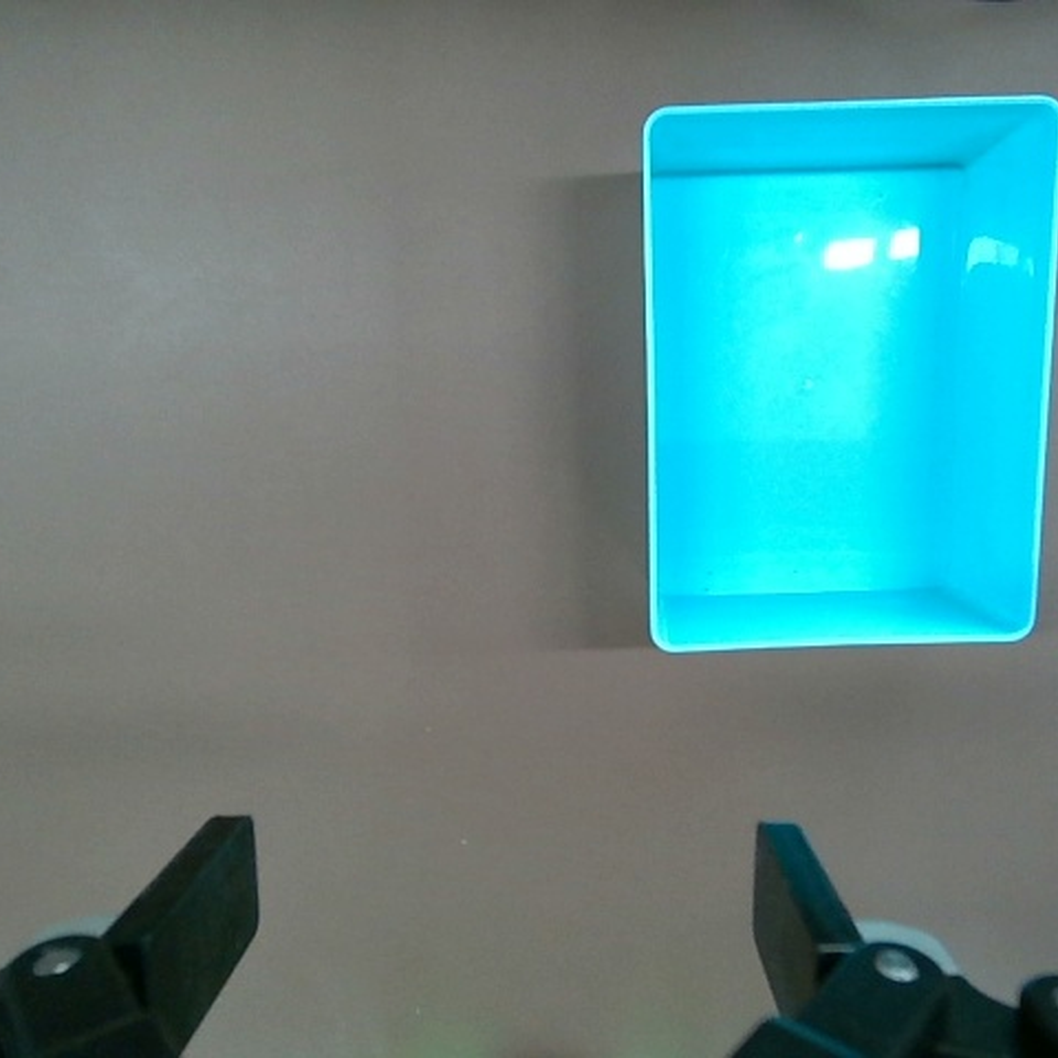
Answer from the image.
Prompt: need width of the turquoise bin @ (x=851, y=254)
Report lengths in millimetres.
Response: Roughly 252 millimetres

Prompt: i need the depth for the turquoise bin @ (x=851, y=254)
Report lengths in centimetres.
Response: Roughly 59.0 centimetres

